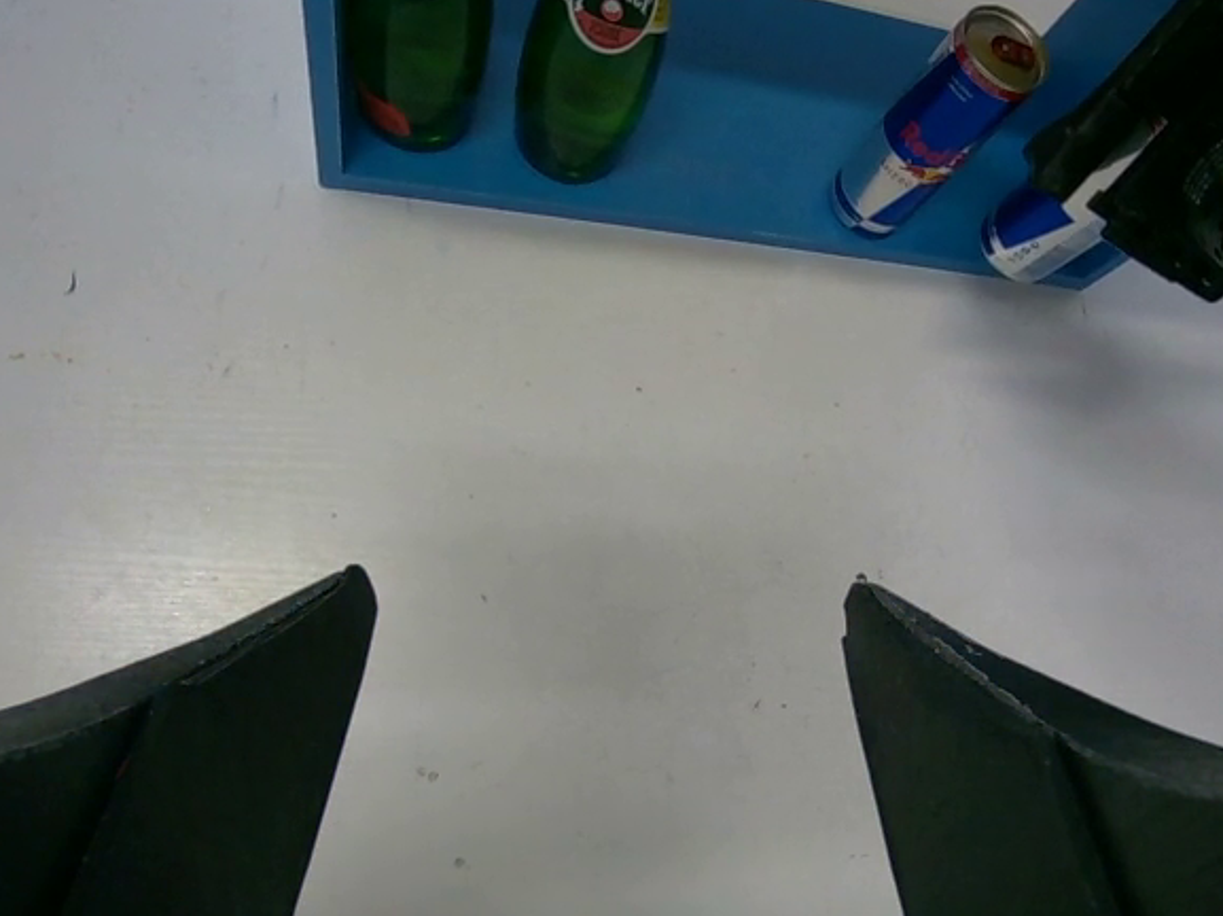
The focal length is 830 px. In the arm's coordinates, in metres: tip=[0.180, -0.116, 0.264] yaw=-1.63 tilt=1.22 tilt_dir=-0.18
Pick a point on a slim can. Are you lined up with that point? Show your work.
Slim can: at (988, 64)
Spot straight below the gripper: (448, 703)
Error right in the picture ≈ 0.213 m
Error up in the picture ≈ 0.295 m
Picture right, in the arm's axes = (cos(yaw), sin(yaw)) = (cos(-1.63), sin(-1.63)) = (-0.059, -0.998)
Picture up, in the arm's axes = (-sin(yaw), cos(yaw)) = (0.998, -0.059)
Move = error right × picture right + error up × picture up = 0.213 × (-0.059, -0.998) + 0.295 × (0.998, -0.059) = (0.282, -0.230) m
Target = tip + move = (0.180, -0.116) + (0.282, -0.230) = (0.462, -0.346) m
Distance to move = √(0.282² + (-0.230)²) = 0.364 m
Lined up (within 0.02 m)? 0.364 ≥ 0.02, so no
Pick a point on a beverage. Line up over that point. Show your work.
Beverage: at (596, 37)
Spot straight below the gripper: (448, 703)
Error right in the picture ≈ 0.027 m
Error up in the picture ≈ 0.280 m
Picture right, in the arm's axes = (cos(yaw), sin(yaw)) = (cos(-1.63), sin(-1.63)) = (-0.059, -0.998)
Picture up, in the arm's axes = (-sin(yaw), cos(yaw)) = (0.998, -0.059)
Move = error right × picture right + error up × picture up = 0.027 × (-0.059, -0.998) + 0.280 × (0.998, -0.059) = (0.278, -0.043) m
Target = tip + move = (0.180, -0.116) + (0.278, -0.043) = (0.458, -0.159) m
Distance to move = √(0.278² + (-0.043)²) = 0.281 m
Already lined up (within 0.02 m)? 0.281 ≥ 0.02, so no
